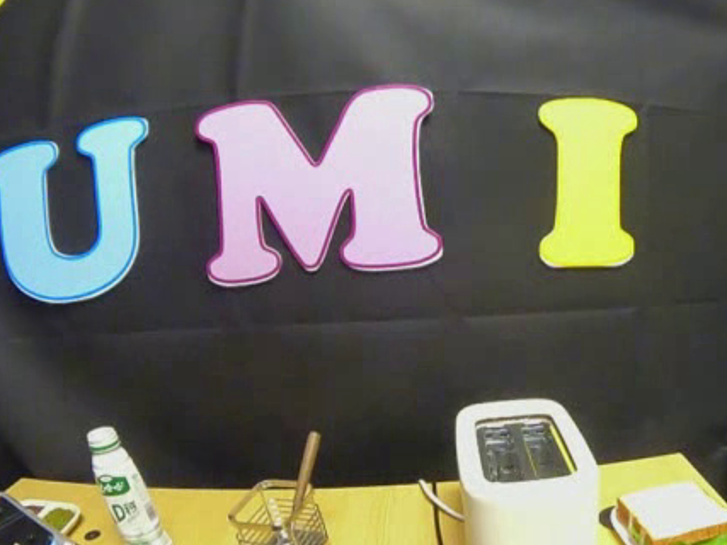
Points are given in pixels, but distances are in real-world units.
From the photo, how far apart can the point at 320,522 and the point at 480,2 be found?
981 mm

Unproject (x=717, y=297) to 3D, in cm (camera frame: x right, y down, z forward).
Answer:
(67.8, 4.0, 89.4)

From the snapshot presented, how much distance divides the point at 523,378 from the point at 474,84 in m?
0.591

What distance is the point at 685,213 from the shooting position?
2.917 ft

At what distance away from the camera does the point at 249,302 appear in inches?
35.26

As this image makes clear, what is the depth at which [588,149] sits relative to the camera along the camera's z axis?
88.6 cm

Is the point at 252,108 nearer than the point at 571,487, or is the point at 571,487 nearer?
the point at 571,487

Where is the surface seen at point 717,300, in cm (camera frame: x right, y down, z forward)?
(67.8, 4.8, 89.3)

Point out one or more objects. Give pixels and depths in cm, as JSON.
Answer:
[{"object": "sandwich", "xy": [678, 522], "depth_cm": 44.1}]

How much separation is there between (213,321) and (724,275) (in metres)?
0.953

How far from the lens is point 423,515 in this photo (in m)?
0.652

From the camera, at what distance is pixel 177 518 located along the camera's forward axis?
2.293ft

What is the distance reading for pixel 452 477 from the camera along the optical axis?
2.942 ft

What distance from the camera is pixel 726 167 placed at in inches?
34.94

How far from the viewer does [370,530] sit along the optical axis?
2.065ft

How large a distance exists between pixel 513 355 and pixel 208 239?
0.564 metres

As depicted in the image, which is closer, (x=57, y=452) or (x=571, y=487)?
(x=571, y=487)
